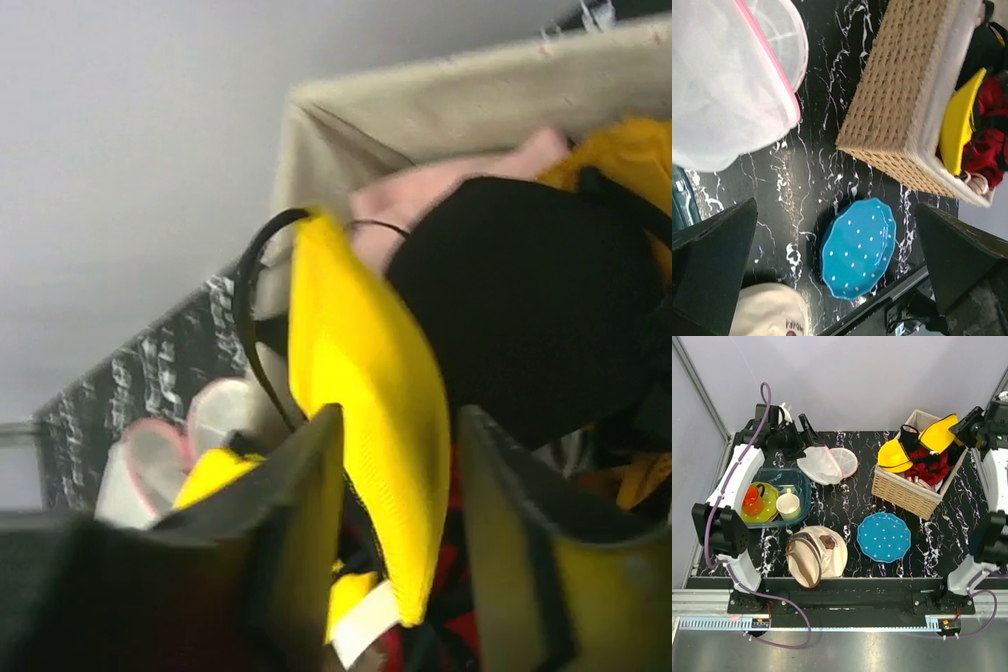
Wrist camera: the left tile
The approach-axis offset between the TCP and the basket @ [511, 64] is 0.181 meters.
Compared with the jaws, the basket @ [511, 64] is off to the right.
